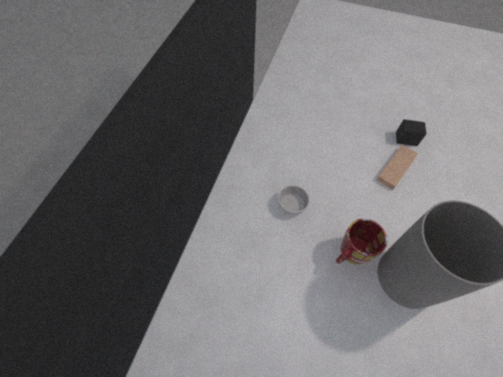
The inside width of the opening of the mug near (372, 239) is 6.9 centimetres.
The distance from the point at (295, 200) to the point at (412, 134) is 34.1 centimetres.
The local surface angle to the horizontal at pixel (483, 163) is 0 degrees.
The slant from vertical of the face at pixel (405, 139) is 0 degrees.
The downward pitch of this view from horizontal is 59 degrees.
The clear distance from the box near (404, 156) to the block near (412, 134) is 1.6 centimetres.
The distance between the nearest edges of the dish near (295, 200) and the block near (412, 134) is 29.9 centimetres.
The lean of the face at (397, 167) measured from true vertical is 90 degrees.
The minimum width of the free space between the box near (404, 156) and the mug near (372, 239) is 15.1 centimetres.
